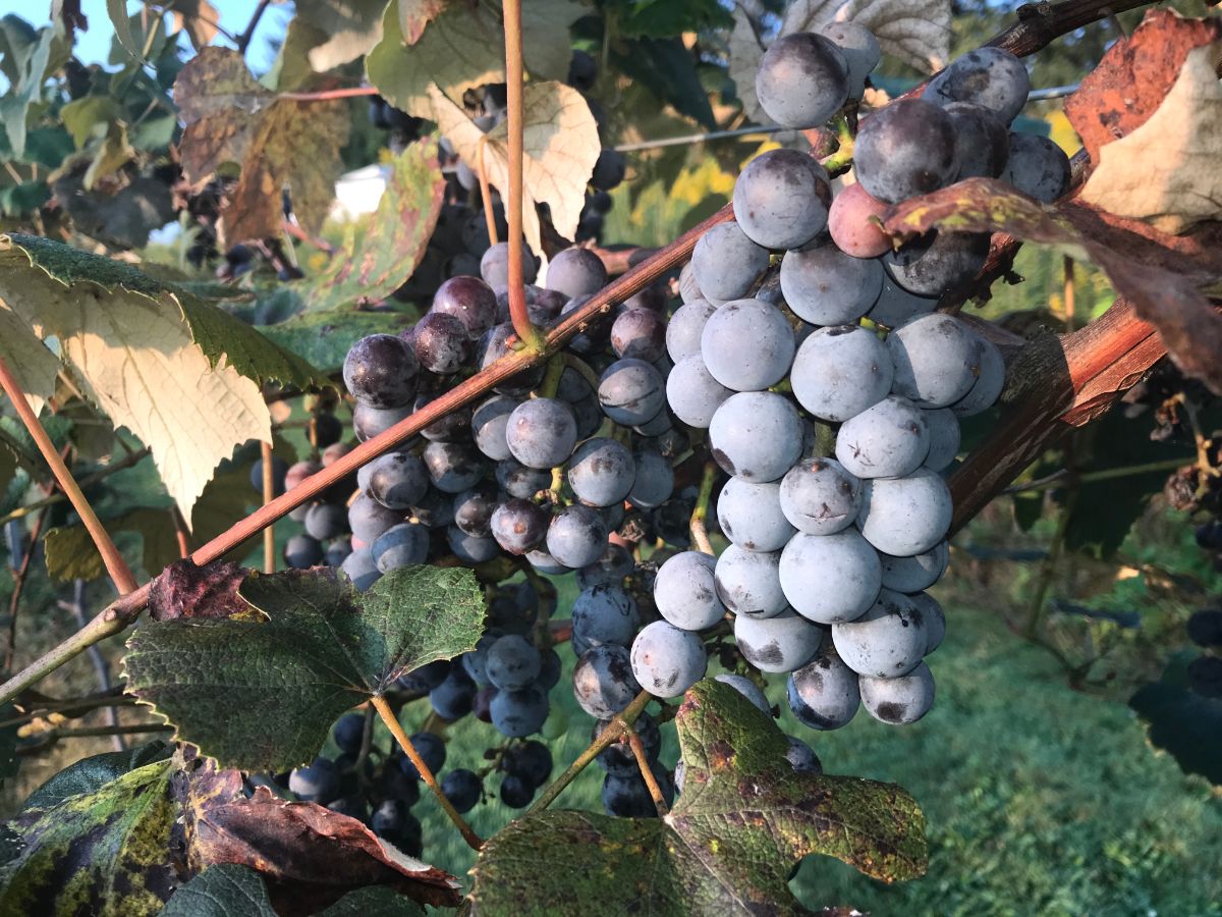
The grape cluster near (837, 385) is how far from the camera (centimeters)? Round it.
Its depth is about 23 centimeters.
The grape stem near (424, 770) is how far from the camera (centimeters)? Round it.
Its depth is about 25 centimeters.
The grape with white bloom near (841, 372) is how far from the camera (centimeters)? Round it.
Its depth is about 23 centimeters.
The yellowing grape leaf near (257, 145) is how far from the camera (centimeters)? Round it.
Its depth is about 43 centimeters.
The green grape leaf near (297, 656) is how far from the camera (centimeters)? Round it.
Its depth is about 26 centimeters.
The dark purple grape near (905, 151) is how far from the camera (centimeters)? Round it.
Its depth is about 21 centimeters.
